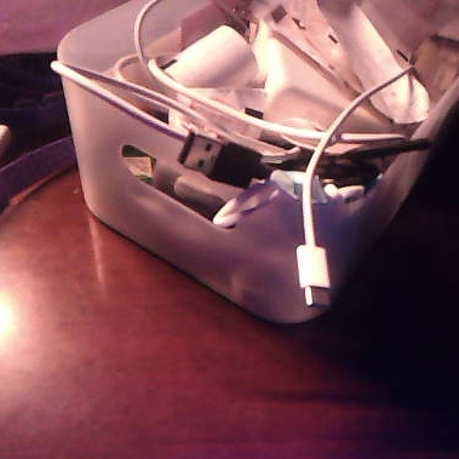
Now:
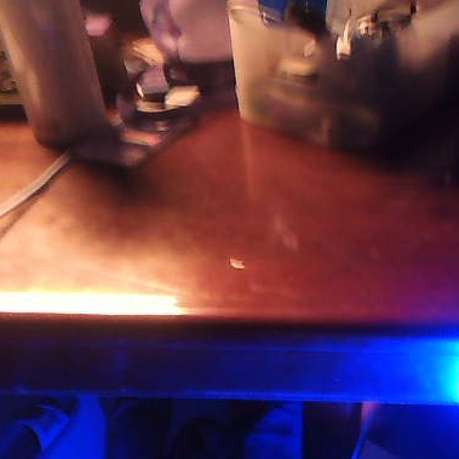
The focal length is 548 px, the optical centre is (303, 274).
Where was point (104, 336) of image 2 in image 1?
out of view
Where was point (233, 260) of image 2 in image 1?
out of view
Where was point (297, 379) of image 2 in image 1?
out of view
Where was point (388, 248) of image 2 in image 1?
out of view
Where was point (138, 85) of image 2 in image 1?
out of view
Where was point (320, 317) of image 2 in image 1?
out of view
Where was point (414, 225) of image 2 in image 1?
out of view
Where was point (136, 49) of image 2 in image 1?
out of view
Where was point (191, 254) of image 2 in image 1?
out of view
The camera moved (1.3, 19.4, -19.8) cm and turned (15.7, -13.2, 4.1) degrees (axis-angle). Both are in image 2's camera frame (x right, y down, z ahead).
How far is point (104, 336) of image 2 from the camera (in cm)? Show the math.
In image 1: out of view, so can't triangulate
Depth ≈ 29.7 cm
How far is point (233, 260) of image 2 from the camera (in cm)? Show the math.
In image 1: out of view, so can't triangulate
Depth ≈ 33.1 cm
